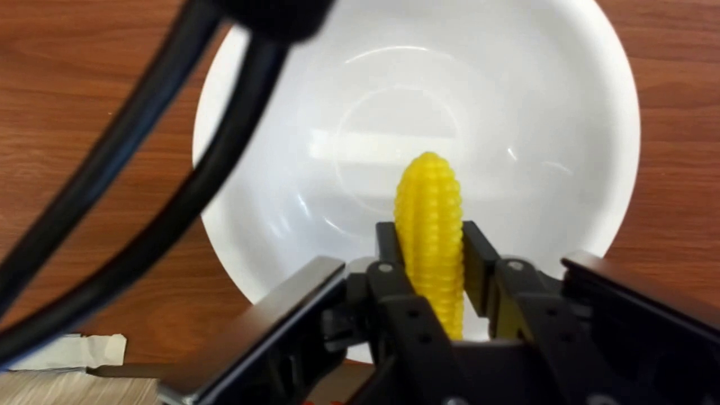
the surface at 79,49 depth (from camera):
23.9 cm.
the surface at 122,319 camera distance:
28.9 cm.
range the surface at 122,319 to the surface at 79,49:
17.7 cm.
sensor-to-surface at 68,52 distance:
24.0 cm.
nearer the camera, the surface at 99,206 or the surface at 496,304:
The surface at 496,304.
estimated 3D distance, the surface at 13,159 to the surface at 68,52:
7.7 cm.
